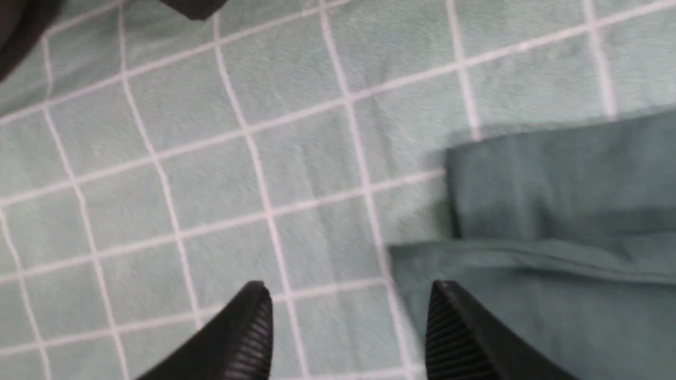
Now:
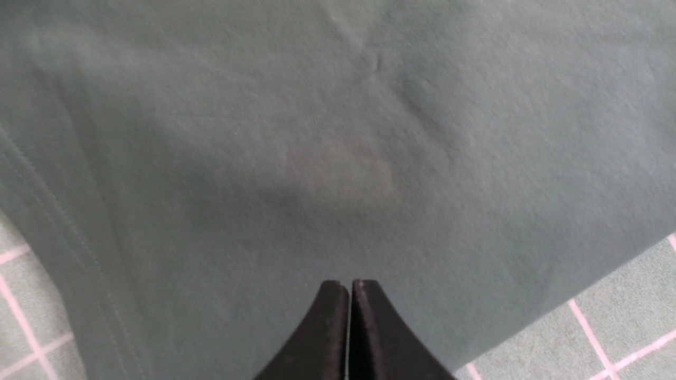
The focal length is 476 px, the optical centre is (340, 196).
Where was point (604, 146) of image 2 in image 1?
out of view
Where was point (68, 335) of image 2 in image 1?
out of view
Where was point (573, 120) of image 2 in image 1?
out of view
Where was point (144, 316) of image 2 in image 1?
out of view
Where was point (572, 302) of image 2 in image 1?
out of view
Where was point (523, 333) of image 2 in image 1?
out of view
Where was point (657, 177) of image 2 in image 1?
out of view
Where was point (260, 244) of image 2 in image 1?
out of view
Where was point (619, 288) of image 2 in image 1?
out of view
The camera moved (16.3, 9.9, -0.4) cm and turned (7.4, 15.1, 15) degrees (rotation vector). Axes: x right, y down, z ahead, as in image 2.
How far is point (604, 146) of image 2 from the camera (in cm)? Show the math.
Match in image 1: out of view, so can't triangulate
Depth ≈ 19.1 cm
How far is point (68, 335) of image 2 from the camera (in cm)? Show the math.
Match in image 1: out of view, so can't triangulate
Depth ≈ 18.9 cm
